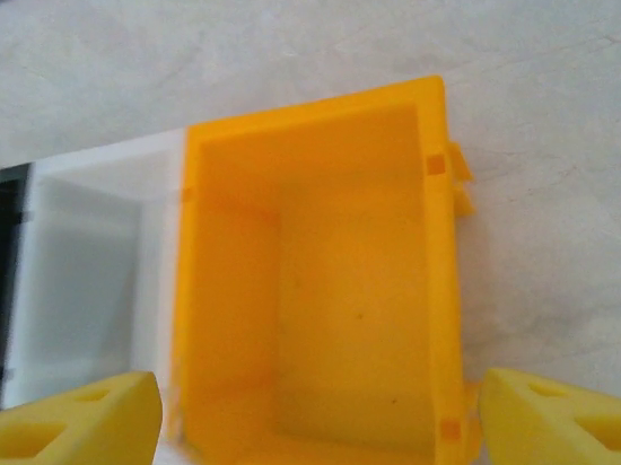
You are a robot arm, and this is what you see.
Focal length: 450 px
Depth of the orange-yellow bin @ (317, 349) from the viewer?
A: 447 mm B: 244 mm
B
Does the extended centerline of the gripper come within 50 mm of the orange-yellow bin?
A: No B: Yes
A
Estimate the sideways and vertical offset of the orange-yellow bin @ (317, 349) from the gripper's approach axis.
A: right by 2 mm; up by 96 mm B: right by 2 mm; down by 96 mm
B
